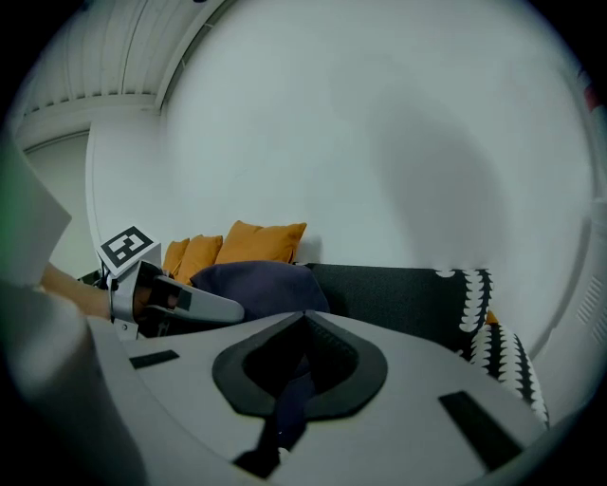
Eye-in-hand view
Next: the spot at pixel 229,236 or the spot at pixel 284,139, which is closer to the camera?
The spot at pixel 284,139
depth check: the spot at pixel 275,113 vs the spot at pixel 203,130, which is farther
The spot at pixel 203,130
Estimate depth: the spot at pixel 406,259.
~31.5 centimeters
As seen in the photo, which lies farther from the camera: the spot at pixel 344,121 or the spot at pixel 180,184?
The spot at pixel 180,184
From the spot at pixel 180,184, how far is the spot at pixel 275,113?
~121.9 centimeters
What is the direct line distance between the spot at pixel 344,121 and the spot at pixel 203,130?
~90.7 centimeters
